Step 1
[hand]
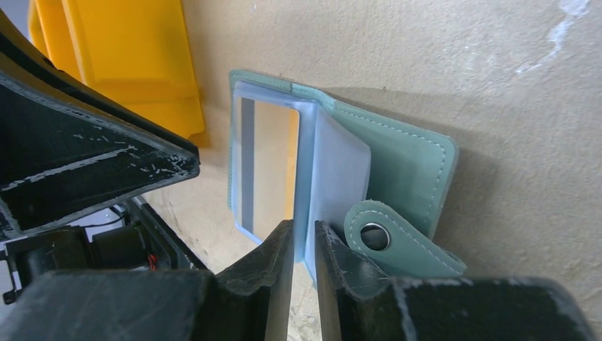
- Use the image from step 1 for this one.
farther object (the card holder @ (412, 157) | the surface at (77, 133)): The surface at (77, 133).
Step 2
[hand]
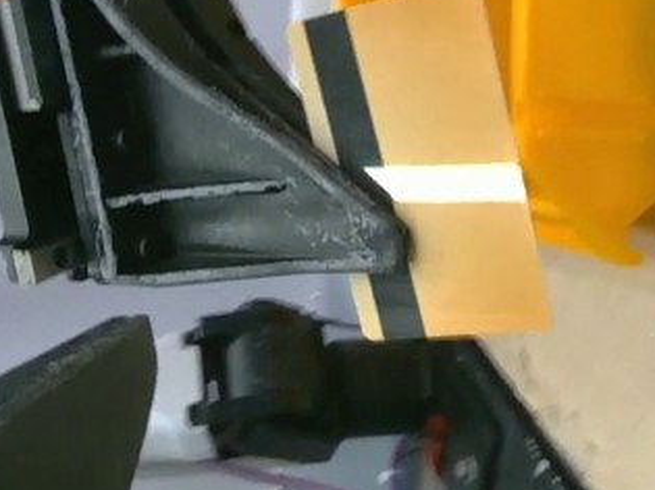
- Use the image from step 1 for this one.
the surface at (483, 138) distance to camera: 0.10 m.
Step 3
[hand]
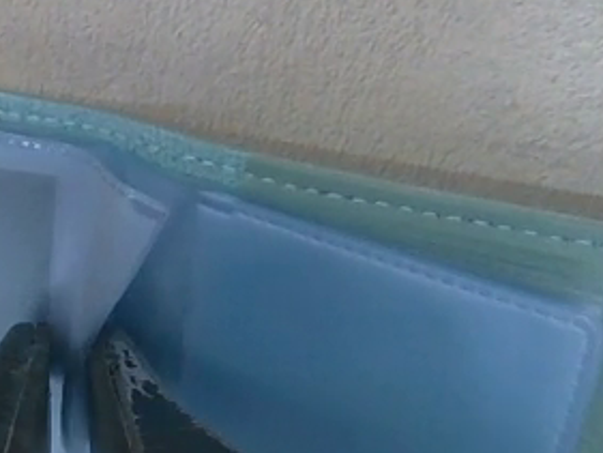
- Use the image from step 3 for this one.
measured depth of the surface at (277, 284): 0.14 m.
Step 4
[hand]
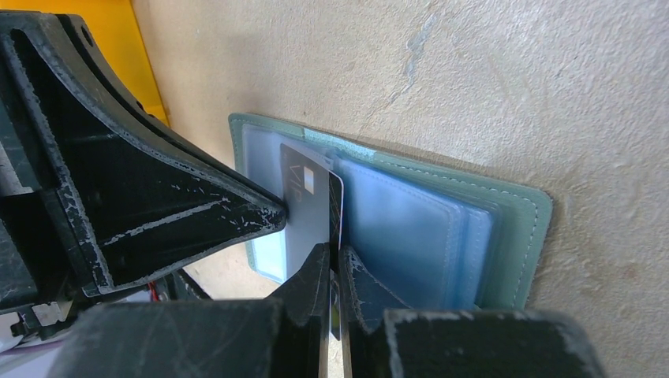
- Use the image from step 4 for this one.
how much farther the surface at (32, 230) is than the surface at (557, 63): 0.03 m.
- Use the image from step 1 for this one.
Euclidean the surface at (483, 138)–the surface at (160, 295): 0.11 m.
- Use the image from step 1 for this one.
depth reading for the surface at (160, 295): 0.03 m.
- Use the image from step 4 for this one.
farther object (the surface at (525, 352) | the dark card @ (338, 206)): The dark card @ (338, 206).
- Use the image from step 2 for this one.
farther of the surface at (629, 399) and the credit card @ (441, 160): The surface at (629, 399).
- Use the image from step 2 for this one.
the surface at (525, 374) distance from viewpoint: 0.48 m.
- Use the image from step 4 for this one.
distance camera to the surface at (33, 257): 0.11 m.
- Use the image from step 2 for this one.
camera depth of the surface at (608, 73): 0.32 m.
